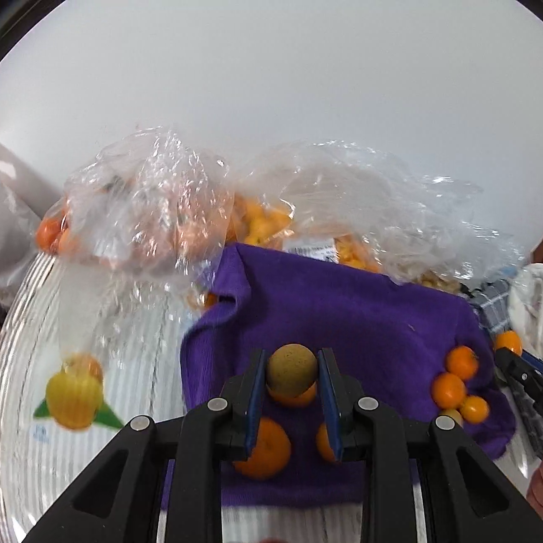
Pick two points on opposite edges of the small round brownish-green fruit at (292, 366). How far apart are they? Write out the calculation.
True size ~ 2.6 cm
Endpoints: (292, 343), (292, 398)
Size in the image = 398 - 343 = 55 px
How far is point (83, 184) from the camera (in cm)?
16.0
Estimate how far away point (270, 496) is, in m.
0.113
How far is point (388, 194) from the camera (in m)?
0.285
